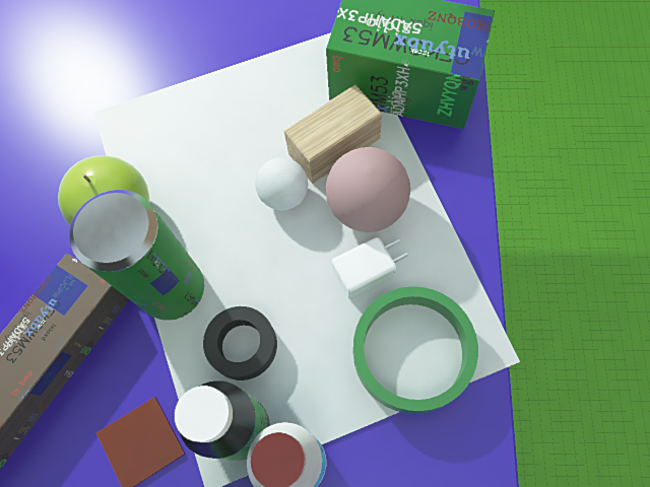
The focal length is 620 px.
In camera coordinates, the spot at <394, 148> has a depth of five hundred thirty-four millimetres.
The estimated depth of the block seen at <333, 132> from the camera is four hundred ninety-three millimetres.
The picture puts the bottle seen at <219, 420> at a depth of three hundred forty-four millimetres.
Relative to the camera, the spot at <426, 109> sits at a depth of five hundred twenty-four millimetres.
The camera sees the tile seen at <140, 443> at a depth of four hundred fifty-seven millimetres.
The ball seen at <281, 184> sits four hundred eighty-two millimetres from the camera.
